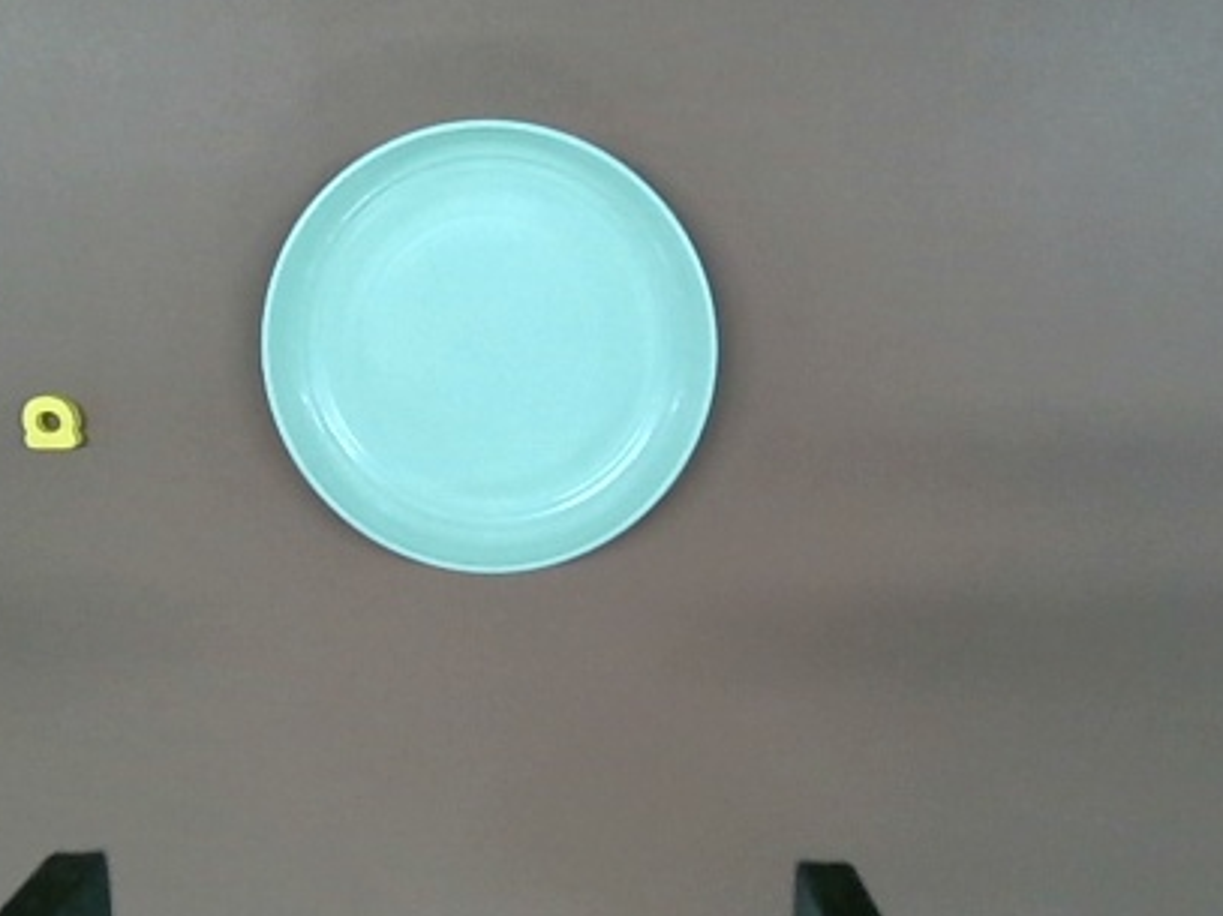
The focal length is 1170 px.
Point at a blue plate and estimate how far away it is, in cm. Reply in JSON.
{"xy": [488, 307], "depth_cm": 52.3}
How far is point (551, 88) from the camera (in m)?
0.50
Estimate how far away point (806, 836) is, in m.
0.58
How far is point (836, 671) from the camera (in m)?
0.56
